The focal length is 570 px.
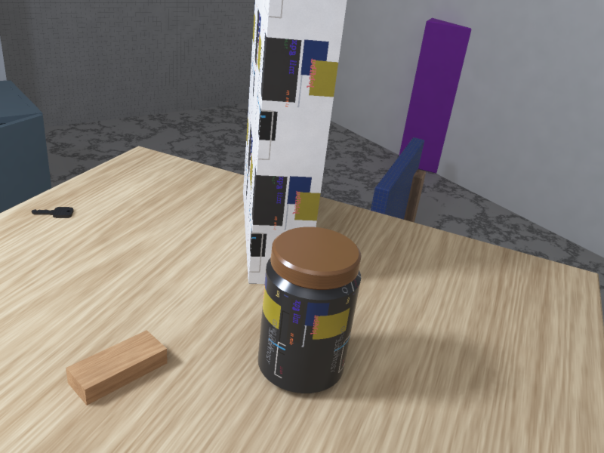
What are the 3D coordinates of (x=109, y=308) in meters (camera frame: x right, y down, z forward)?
(-0.168, 0.072, 0.498)

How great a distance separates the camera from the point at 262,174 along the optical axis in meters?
0.496

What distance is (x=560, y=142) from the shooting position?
2.539 metres

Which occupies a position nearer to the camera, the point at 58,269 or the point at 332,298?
the point at 332,298

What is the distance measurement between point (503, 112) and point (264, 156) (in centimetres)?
249.9

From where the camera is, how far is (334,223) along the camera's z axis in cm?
67.7

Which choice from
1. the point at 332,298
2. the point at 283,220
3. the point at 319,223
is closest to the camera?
the point at 332,298

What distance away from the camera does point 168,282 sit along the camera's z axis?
540 millimetres

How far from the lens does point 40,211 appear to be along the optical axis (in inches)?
24.56

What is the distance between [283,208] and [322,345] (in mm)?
151

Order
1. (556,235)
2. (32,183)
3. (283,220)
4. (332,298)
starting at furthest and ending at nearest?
(556,235), (32,183), (283,220), (332,298)

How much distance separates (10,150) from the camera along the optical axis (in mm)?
1436

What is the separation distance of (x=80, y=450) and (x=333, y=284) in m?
0.197

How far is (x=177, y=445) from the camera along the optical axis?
0.382 meters

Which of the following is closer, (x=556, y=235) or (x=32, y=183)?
(x=32, y=183)

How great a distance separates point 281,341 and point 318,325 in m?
0.033

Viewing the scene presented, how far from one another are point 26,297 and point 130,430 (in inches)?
7.23

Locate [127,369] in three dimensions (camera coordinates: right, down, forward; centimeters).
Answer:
(-12.8, 10.5, 41.9)

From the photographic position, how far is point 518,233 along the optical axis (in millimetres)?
2616

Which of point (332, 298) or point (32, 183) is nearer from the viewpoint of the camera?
point (332, 298)

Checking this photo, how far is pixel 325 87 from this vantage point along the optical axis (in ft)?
1.521

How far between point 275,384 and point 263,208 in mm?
159

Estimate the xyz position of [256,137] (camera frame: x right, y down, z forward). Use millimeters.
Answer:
(-41, -80, 515)
